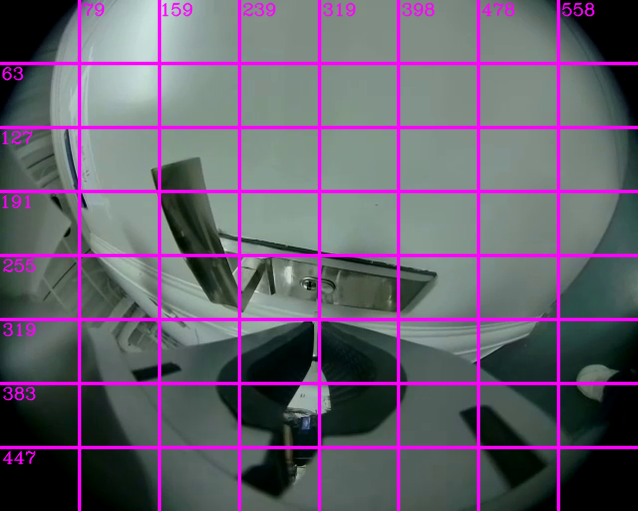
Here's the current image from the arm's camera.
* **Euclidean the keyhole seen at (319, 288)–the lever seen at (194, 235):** 12.5 cm
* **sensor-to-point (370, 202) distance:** 10.9 cm
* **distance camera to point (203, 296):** 24.1 cm
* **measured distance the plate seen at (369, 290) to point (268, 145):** 16.2 cm
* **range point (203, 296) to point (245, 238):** 20.2 cm
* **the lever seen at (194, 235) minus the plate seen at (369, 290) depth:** -8.7 cm
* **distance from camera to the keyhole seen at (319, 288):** 16.2 cm
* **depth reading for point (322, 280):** 15.4 cm
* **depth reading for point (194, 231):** 6.9 cm
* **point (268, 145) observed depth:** 9.2 cm
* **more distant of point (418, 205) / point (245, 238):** Point (245, 238)
